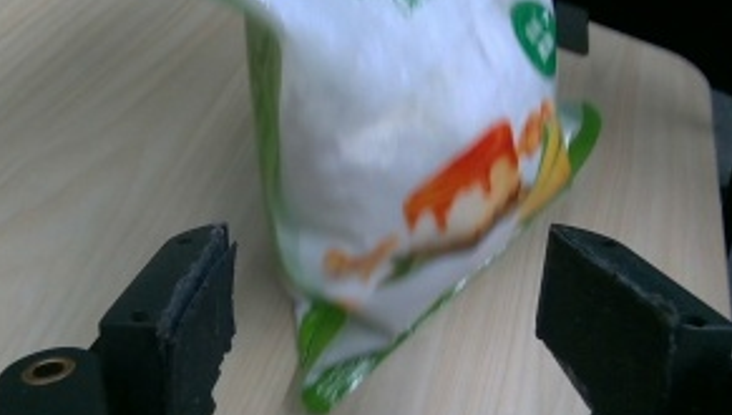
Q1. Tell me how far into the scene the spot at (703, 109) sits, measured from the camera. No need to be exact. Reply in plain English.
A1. Estimated at 296 mm.

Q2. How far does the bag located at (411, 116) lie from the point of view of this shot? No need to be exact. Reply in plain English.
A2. The depth is 132 mm.

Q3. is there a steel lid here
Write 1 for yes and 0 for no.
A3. 0

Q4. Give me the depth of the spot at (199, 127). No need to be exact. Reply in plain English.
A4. 216 mm or so.

